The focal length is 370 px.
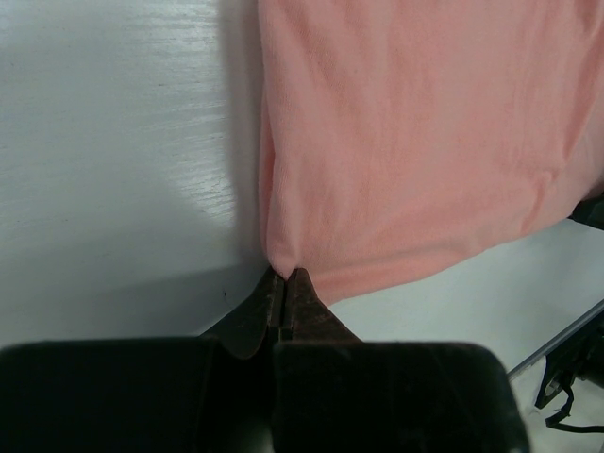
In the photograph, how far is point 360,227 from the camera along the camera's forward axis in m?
0.159

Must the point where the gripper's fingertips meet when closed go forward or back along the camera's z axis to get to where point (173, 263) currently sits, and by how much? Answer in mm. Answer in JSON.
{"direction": "back", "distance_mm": 24}

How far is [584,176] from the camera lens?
26.0 cm

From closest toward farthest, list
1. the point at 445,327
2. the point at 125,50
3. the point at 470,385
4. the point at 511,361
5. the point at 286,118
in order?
1. the point at 470,385
2. the point at 125,50
3. the point at 286,118
4. the point at 445,327
5. the point at 511,361

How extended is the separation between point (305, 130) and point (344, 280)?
0.072 m

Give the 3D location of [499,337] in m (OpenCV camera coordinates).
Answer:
(0.161, 0.087, 0.302)

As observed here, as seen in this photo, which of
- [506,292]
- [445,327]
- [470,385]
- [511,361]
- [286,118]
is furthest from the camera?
[511,361]

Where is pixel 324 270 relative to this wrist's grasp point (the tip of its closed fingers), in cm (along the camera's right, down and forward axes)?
(1.4, 0.0, 0.8)

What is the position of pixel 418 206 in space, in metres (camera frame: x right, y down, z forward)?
(0.054, -0.012, 0.176)

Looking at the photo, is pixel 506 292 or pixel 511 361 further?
pixel 511 361

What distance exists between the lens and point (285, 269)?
5.29 inches

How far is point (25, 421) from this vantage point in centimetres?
3.0

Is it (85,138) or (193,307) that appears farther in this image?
(193,307)

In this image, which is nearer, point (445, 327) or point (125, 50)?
point (125, 50)

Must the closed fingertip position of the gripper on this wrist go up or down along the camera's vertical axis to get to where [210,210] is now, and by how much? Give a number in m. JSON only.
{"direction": "up", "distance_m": 0.023}

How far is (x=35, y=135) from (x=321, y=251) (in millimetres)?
100

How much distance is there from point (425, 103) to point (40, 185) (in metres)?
0.142

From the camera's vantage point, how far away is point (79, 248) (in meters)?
0.108

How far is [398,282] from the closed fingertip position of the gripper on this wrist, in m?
0.069

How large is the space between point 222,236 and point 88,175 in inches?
1.83

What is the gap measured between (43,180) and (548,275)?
358mm

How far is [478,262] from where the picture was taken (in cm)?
23.9

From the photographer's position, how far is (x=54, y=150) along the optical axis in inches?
3.79

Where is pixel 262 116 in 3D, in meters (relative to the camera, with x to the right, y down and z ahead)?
(-0.014, -0.039, 0.124)

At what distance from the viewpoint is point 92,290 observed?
113mm

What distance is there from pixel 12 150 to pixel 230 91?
6.1 centimetres

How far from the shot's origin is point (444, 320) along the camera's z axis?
0.240 metres
